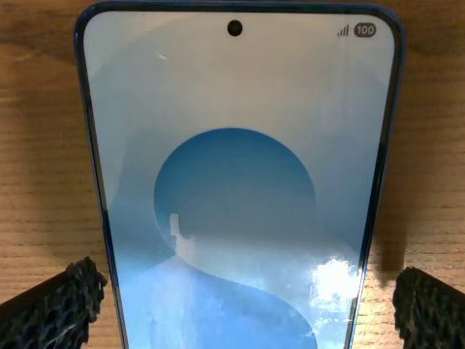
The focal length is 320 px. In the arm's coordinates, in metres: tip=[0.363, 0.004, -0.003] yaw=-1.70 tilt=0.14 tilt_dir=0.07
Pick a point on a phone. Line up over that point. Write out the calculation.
Phone: at (239, 91)
Where the gripper would land: (244, 286)
Gap right in the image ≈ -0.001 m
Gap up in the image ≈ 0.056 m
Image right, in the arm's axes = (cos(yaw), sin(yaw)) = (cos(-1.70), sin(-1.70)) = (-0.129, -0.992)
Image up, in the arm's axes = (-sin(yaw), cos(yaw)) = (0.992, -0.129)
Move = gap right · image right + gap up · image up = -0.001 · (-0.129, -0.992) + 0.056 · (0.992, -0.129) = (0.056, -0.006) m
Target = tip + move = (0.363, 0.004) + (0.056, -0.006) = (0.419, -0.002) m
Distance to move = √(0.056² + (-0.006)²) = 0.056 m
Lined up already (within 0.02 m)? 0.056 ≥ 0.02, so no
